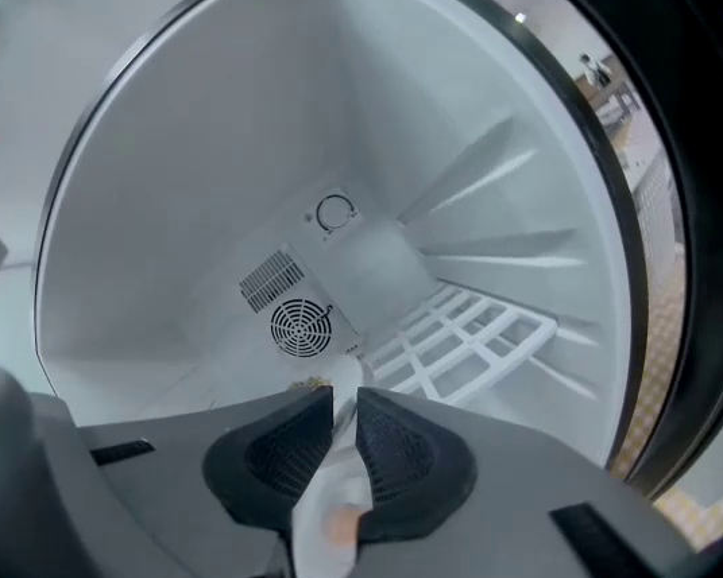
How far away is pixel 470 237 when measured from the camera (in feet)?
0.395

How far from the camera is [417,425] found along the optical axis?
6.8cm

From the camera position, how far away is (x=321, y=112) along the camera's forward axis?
0.378 ft

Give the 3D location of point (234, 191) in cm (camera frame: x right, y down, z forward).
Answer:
(-10.3, -8.0, 13.8)

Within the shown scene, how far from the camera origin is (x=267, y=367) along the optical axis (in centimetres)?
26.7

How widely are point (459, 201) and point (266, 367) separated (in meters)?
0.301

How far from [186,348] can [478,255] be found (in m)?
0.378

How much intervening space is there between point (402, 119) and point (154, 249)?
0.198m

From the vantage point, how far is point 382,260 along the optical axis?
24.6cm

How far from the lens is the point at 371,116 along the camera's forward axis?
0.350ft

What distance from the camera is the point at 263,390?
271 millimetres

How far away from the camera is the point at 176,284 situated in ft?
0.595

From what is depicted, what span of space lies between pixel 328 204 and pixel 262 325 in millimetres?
184

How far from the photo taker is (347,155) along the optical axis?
191 mm

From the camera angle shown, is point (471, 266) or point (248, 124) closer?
point (248, 124)

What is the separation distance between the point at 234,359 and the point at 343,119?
13.00 inches

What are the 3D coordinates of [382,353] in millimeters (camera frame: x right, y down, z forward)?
(19, 56, 173)

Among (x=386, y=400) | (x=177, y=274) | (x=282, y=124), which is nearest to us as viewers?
(x=386, y=400)

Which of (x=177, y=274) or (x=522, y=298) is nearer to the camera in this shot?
(x=522, y=298)

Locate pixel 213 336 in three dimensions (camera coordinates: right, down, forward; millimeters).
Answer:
(-224, 73, 260)

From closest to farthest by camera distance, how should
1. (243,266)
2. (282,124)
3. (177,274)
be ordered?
(282,124)
(177,274)
(243,266)

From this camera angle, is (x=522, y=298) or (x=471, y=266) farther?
(x=471, y=266)

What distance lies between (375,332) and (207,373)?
0.877ft
